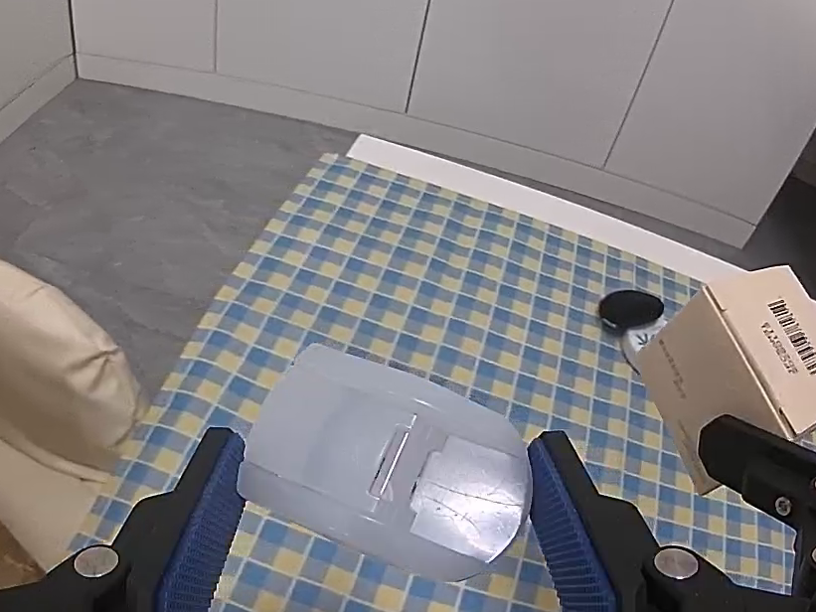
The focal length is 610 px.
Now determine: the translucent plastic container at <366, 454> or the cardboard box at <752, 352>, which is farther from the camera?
I think the cardboard box.
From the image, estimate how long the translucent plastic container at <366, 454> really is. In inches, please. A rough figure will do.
Probably 2 inches.
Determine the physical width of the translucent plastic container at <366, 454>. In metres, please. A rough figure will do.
It's about 0.04 metres across.
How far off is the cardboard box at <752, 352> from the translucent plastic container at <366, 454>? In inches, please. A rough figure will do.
4 inches or so.
